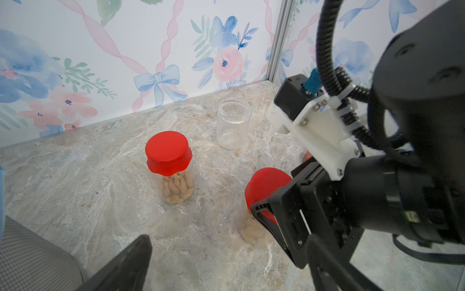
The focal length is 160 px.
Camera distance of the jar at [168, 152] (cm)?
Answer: 24.4 cm
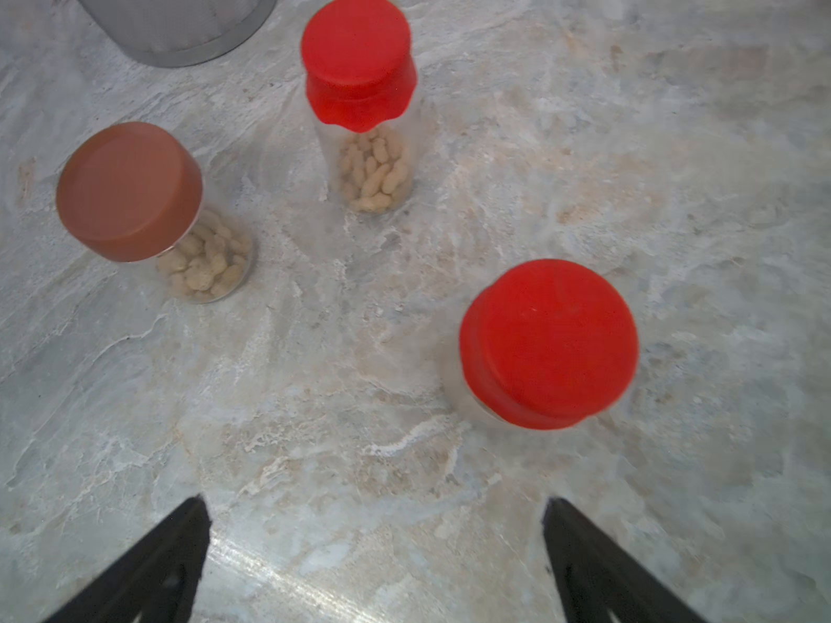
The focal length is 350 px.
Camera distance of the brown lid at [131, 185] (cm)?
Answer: 21.6 cm
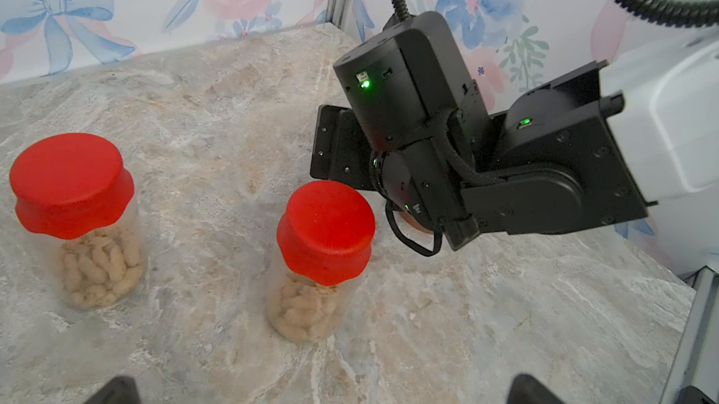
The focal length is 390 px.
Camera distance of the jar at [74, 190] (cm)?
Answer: 24.2 cm
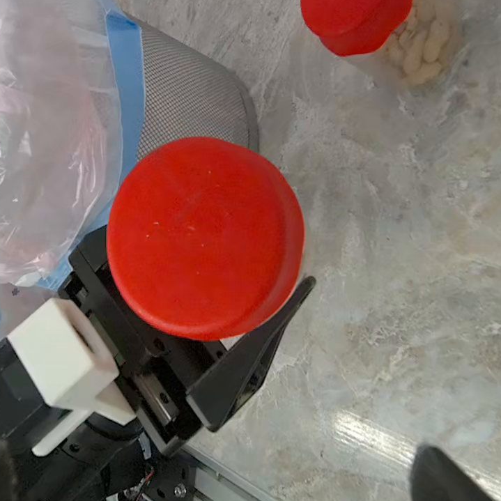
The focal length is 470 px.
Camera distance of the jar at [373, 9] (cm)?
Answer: 29.2 cm
